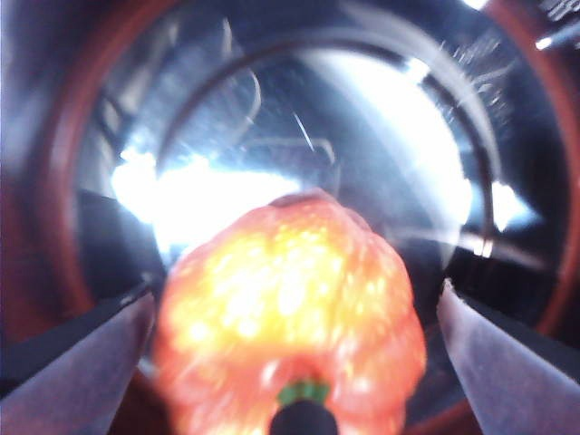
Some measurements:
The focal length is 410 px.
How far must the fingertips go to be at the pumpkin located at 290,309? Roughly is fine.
approximately 4 cm
